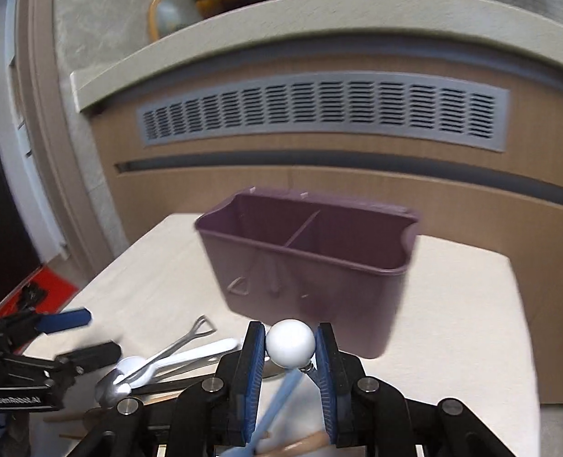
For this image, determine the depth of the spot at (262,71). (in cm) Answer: 34.3cm
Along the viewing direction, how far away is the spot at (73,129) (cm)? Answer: 49.4cm
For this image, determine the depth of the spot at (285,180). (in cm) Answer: 41.6cm
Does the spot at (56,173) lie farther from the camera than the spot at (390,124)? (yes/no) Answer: yes
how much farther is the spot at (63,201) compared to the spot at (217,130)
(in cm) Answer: 9.8cm
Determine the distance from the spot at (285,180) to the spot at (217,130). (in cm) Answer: 13.5cm
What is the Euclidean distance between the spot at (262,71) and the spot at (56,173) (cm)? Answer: 50.7cm
